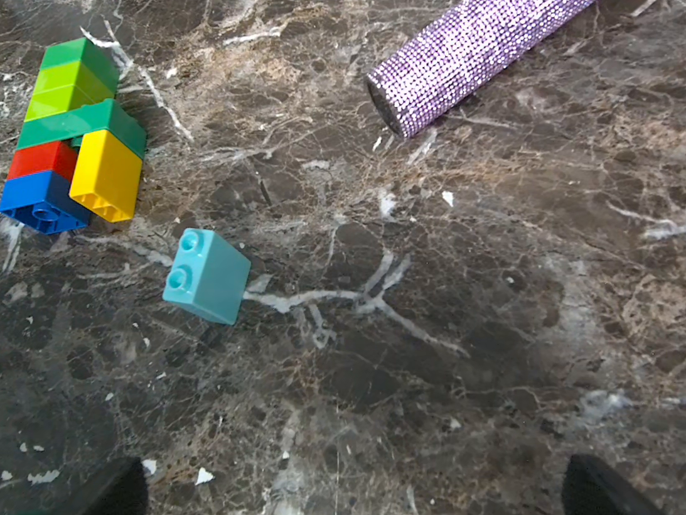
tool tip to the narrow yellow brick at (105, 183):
20.9 centimetres
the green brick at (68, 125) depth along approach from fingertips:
18.6 centimetres
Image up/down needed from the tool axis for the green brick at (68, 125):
Up
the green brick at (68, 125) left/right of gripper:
Left
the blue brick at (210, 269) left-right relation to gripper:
Left
